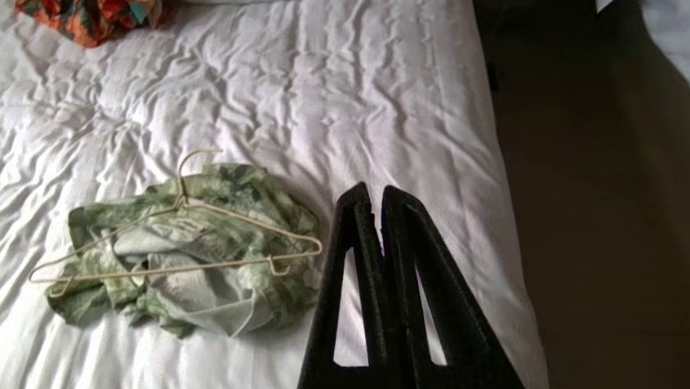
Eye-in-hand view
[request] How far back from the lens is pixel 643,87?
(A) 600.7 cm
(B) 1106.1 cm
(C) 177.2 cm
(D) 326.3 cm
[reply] C
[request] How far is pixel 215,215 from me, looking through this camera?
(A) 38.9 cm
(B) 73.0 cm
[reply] B
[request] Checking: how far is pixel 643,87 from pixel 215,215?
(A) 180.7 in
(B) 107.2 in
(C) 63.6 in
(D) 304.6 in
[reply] C
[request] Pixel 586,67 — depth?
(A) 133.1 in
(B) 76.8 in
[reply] B
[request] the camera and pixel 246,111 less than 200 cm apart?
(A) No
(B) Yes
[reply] B
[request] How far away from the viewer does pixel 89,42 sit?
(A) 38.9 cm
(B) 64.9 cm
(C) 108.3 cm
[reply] C
